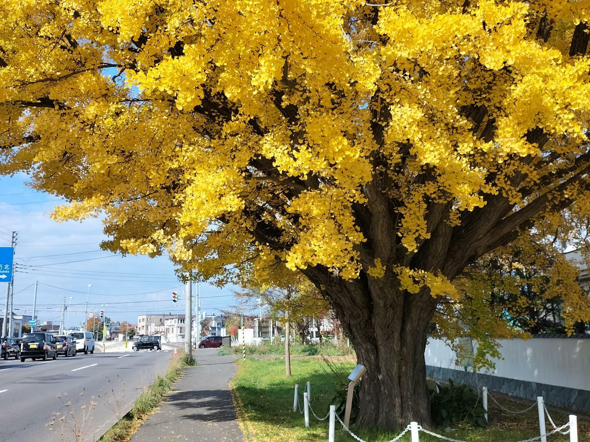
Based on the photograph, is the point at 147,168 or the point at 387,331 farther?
the point at 387,331

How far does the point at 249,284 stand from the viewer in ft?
33.7

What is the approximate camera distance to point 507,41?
18.2 ft

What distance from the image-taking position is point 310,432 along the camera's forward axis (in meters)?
9.40

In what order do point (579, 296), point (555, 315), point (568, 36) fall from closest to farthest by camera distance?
point (568, 36) → point (579, 296) → point (555, 315)

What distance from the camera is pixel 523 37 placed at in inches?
250

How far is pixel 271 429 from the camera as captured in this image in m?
9.76

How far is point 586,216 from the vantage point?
31.9 feet

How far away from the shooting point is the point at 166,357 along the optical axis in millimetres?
34775

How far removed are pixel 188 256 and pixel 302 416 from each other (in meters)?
6.29

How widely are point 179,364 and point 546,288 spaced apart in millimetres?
16406

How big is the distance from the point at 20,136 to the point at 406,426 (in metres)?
7.95

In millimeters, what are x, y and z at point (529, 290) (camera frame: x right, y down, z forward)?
(6826, 2018, 16072)

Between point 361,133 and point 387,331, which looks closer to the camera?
point 361,133

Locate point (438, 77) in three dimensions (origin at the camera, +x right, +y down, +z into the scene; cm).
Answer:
(160, -160, 606)

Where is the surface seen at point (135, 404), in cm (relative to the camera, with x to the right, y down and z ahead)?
(-330, 380, 1137)

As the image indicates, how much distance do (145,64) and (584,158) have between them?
6.34 metres

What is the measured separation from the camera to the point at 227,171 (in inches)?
231

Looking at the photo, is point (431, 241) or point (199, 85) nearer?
point (199, 85)

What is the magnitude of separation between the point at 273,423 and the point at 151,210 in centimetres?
525

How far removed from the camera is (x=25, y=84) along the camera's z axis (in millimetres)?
7287

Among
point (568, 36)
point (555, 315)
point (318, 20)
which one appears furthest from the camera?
point (555, 315)

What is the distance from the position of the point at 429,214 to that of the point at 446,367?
12.5 m
